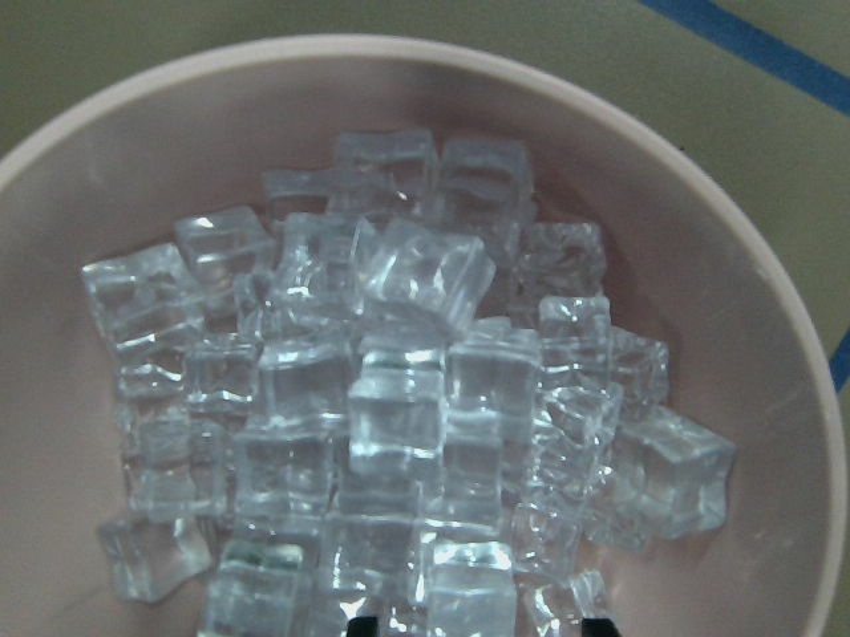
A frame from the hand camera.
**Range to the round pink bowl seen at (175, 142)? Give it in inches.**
5.0 inches.

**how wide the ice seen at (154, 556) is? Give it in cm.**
2.8 centimeters.

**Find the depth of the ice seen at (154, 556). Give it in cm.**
18.1 centimeters.

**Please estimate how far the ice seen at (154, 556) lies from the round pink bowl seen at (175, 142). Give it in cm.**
12.3 centimeters.

